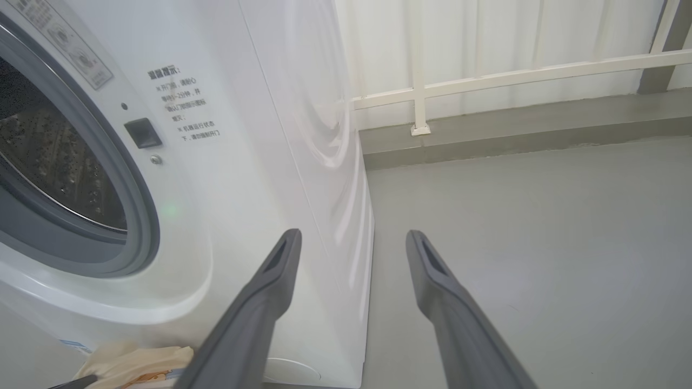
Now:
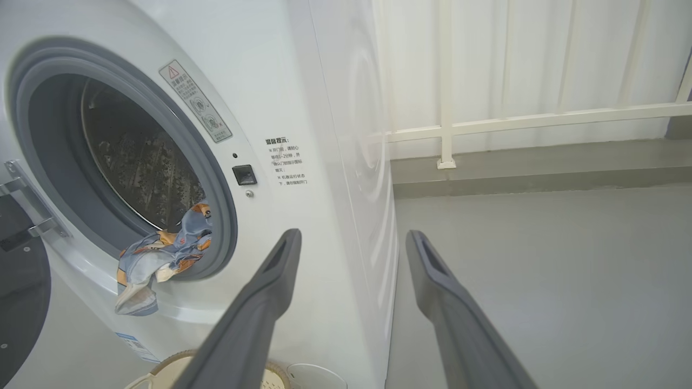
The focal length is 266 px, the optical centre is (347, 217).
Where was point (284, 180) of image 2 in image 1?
[188, 133]
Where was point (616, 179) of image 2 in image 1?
[592, 136]
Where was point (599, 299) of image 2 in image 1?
[581, 259]
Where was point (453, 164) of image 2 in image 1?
[427, 129]
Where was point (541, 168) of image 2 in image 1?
[518, 129]
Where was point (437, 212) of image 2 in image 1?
[413, 181]
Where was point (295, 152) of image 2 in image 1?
[193, 88]
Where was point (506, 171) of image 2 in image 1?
[482, 134]
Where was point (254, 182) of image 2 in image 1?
[158, 143]
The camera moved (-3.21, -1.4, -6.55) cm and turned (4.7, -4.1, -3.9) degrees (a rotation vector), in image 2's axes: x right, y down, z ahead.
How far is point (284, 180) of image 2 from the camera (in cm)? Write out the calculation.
In image 1: (188, 133)
Lens distortion: small
Without the rotation = (188, 133) rotated by (-4.7, 4.1, 3.9) degrees = (221, 150)
Parallax in x = 221 − 284 = -63 px
Pixels from centre = 221 − 347 = -126 px
Depth = (focal length × move right − pixels from centre × move ahead) ÷ parallax = (266 × (-3.21) − (-126) × (-6.55)) ÷ (-63) = (-853.86 − 825.3) ÷ (-63) = -1679.16 ÷ (-63) = 26.7 cm
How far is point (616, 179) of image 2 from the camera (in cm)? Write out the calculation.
In image 1: (592, 136)
Lens distortion: too large to triangulate
Depth ≈ 91.7 cm
